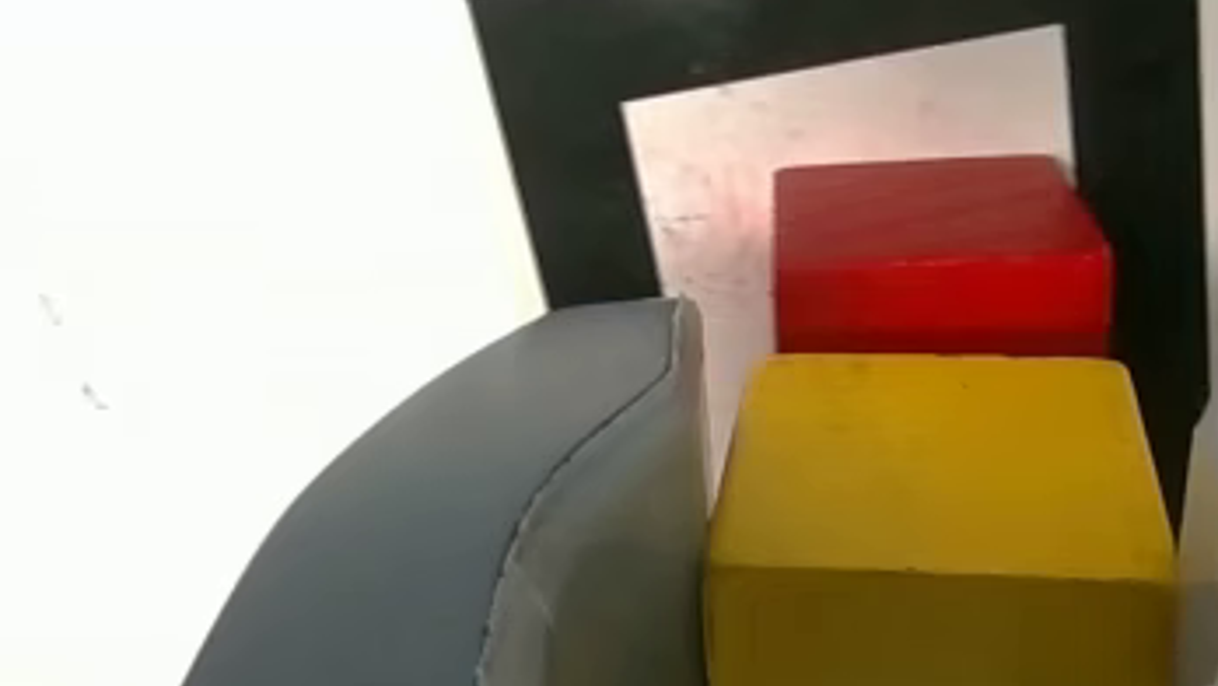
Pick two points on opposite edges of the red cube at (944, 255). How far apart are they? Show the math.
True size: about 4.0 cm
Opposite edges: (771, 255), (1111, 255)
Size in the image = 1111 - 771 = 340 px
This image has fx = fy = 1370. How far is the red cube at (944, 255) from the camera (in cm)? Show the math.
Distance from the camera = focal length * true size / size in the image = 1370 * 4.0 / 340 = 16.1 cm
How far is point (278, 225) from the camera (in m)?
0.204
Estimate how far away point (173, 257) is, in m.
0.208
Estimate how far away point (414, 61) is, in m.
0.192
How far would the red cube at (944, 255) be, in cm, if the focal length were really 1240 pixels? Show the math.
Distance from the camera = focal length * true size / size in the image = 1240 * 4.0 / 340 = 14.6 cm
